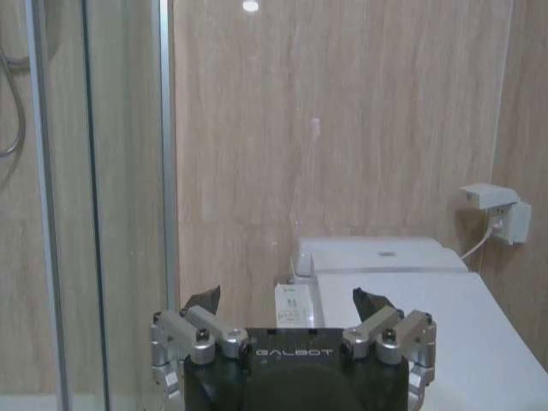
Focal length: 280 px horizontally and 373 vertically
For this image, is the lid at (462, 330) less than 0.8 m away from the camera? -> yes
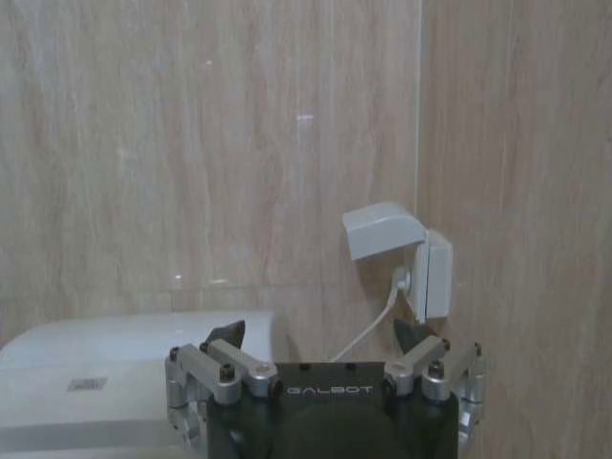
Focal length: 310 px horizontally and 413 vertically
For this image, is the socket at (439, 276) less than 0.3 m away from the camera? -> no
